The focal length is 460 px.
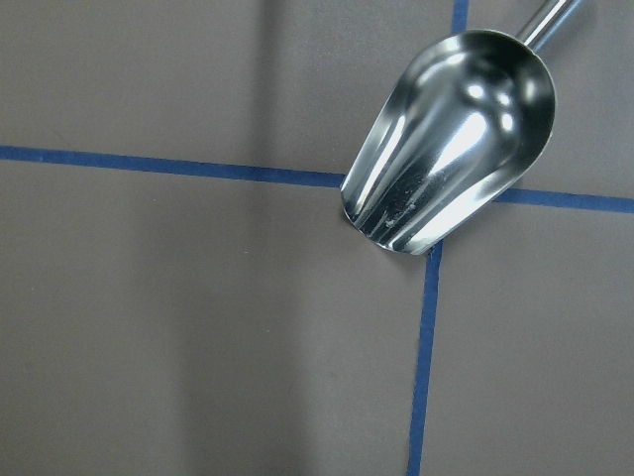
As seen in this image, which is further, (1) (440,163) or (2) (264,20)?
(2) (264,20)

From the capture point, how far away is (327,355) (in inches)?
12.88

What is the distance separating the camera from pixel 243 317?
12.95 inches

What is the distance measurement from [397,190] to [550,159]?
0.359ft

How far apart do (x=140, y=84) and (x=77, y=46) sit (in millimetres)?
54

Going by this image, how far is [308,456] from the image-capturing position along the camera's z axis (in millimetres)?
330

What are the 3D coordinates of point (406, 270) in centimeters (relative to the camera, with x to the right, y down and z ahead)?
(6.2, 2.4, 32.3)

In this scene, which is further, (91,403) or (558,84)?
(91,403)

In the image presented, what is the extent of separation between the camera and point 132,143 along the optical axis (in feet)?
1.076

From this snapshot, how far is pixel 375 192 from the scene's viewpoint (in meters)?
0.309

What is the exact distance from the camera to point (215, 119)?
0.324 m

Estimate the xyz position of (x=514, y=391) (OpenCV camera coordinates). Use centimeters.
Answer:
(13.8, 10.9, 32.2)

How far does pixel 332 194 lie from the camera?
0.324 meters

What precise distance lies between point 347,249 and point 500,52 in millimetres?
157

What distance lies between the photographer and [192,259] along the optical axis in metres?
0.329

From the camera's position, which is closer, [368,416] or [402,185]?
[402,185]

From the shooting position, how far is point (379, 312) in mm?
324

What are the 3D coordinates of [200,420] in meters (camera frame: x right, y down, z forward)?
(-0.085, 0.134, 0.333)

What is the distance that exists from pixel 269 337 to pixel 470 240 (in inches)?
6.19

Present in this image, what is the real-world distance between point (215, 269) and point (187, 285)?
0.077ft

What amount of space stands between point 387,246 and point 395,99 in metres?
0.097
